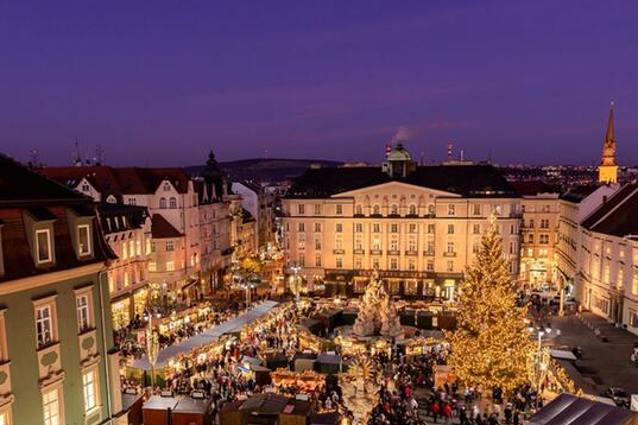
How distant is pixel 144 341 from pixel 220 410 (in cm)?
1872

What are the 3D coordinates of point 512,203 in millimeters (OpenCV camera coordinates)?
(22000, -809, 79611)

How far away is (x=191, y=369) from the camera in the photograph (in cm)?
4137

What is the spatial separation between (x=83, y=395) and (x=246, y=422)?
10902 mm

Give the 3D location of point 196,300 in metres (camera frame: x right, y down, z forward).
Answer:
(-13.20, 9.58, 72.04)

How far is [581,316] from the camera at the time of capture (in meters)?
64.8

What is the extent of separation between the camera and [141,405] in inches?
1322

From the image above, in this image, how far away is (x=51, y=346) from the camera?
2075 cm

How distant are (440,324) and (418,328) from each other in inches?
69.0

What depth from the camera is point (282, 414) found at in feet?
104

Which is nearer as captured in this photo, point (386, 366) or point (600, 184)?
point (386, 366)

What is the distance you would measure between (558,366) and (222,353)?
21632 millimetres

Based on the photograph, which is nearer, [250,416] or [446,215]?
[250,416]

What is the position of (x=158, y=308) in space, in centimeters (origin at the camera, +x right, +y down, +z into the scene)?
(-1429, 854, 5931)

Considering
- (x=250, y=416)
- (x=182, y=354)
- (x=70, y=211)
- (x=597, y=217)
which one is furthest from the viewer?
(x=597, y=217)

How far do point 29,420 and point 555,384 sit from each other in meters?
27.7

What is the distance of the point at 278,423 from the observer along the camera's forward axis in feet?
104

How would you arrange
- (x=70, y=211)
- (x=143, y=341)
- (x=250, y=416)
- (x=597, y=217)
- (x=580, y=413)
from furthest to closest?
1. (x=597, y=217)
2. (x=143, y=341)
3. (x=250, y=416)
4. (x=580, y=413)
5. (x=70, y=211)

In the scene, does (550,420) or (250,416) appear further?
(250,416)

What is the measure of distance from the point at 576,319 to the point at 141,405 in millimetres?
44283

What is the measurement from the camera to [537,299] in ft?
242

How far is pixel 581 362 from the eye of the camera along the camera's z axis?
4714 centimetres

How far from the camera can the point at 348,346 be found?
4428 centimetres
